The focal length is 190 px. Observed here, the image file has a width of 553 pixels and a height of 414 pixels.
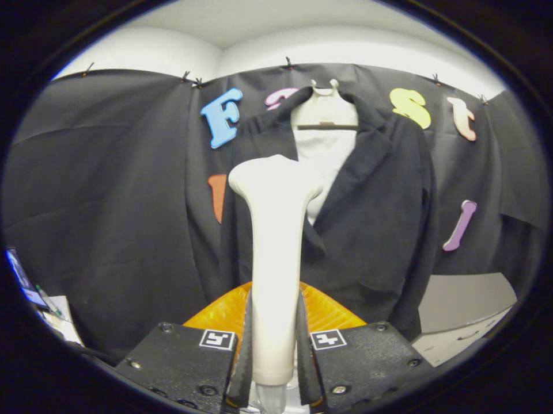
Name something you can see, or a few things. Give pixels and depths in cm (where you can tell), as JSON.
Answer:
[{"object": "dark jacket", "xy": [364, 230], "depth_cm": 29.0}, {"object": "white hanger", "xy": [325, 108]}, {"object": "white shirt", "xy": [327, 152], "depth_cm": 30.5}, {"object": "white steamer", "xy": [276, 230], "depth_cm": 12.9}]

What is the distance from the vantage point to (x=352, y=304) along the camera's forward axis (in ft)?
0.96

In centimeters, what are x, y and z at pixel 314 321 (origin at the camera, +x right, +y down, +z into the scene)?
(2.1, 7.3, 8.2)

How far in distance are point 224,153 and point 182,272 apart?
2.538 ft

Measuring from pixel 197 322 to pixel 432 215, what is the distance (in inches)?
15.40

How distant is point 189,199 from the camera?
91.3cm

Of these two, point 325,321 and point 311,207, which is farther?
point 311,207

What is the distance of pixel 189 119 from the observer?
34.36 inches

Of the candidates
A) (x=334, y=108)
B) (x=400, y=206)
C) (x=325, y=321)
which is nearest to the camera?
(x=325, y=321)

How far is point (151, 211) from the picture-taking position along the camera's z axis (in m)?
0.75

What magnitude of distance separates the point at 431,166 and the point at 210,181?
85.6cm

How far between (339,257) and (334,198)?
0.401ft

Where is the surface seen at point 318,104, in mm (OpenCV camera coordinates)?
(85, -241, 319)

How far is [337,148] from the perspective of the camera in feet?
0.97

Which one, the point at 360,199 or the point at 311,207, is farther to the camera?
the point at 311,207

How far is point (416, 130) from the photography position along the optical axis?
25.4 cm

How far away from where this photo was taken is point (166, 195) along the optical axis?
0.82 m

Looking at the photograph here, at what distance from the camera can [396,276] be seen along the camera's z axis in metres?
0.27
